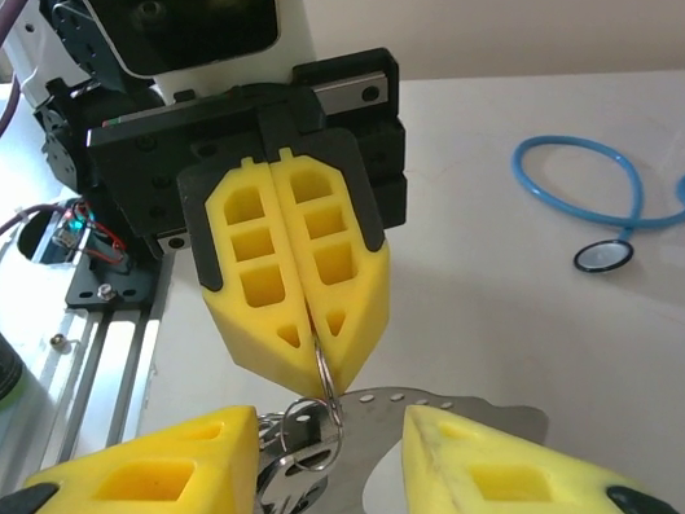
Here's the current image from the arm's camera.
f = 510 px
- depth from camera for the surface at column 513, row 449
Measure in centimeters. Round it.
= 7
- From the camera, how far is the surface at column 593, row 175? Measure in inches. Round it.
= 20
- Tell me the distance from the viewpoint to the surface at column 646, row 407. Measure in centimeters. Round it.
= 35
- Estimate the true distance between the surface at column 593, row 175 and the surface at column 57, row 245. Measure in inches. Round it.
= 20
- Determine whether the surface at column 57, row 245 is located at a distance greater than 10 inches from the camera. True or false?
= true
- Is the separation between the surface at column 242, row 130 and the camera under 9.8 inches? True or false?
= true
